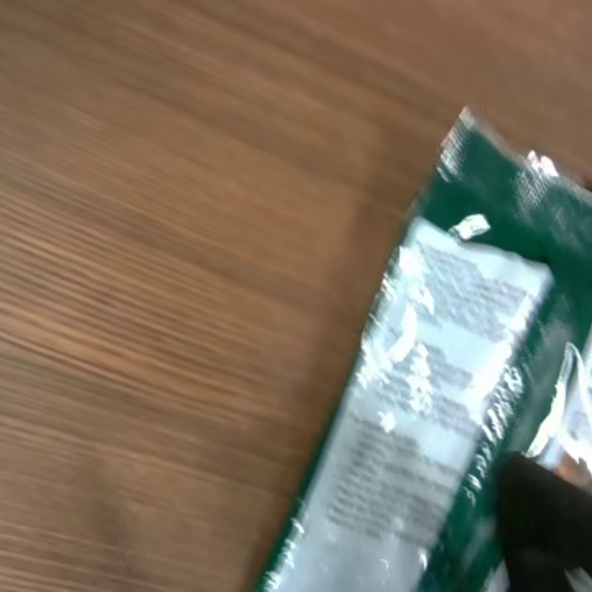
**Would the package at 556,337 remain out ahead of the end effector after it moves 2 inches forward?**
yes

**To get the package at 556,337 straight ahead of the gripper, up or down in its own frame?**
down

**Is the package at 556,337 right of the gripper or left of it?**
right

